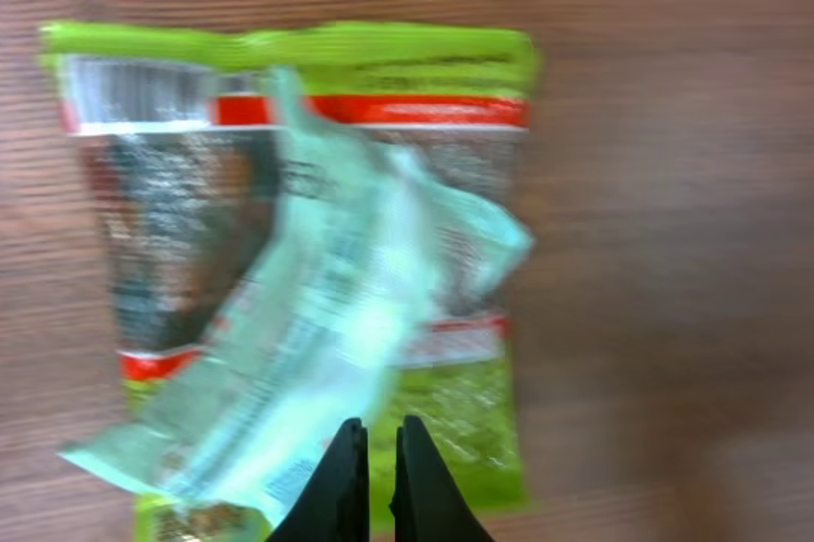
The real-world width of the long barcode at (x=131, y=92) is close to 20 millimetres.
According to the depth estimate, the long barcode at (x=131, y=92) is 142 millimetres from the camera.
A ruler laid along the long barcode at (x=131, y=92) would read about 43 millimetres.
